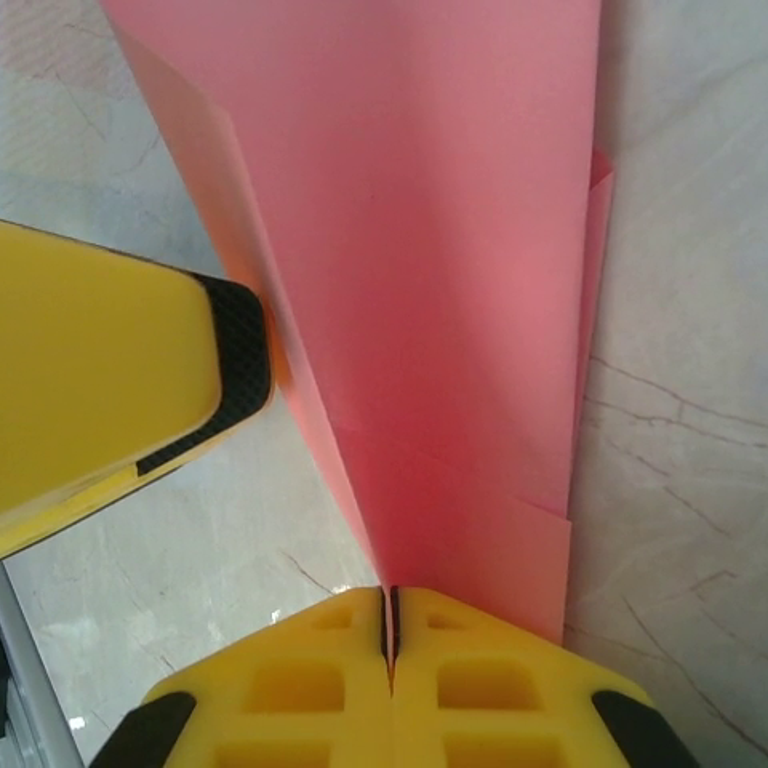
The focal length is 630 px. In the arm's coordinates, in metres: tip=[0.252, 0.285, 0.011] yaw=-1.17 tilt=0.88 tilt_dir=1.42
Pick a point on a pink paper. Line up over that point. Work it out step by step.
Pink paper: pixel (381, 156)
Where the gripper would land: (420, 612)
Offset right in the picture ≈ -0.004 m
Offset up in the picture ≈ 0.070 m
Picture right, in the arm's axes = (cos(yaw), sin(yaw)) = (cos(-1.17), sin(-1.17)) = (0.390, -0.921)
Picture up, in the arm's axes = (-sin(yaw), cos(yaw)) = (0.921, 0.390)
Move = offset right × picture right + offset up × picture up = -0.004 × (0.390, -0.921) + 0.070 × (0.921, 0.390) = (0.063, 0.031) m
Target = tip + move = (0.252, 0.285) + (0.063, 0.031) = (0.315, 0.316) m
Length of the move = √(0.063² + 0.031²) = 0.070 m
Already lined up (within 0.02 m)? 0.070 ≥ 0.02, so no
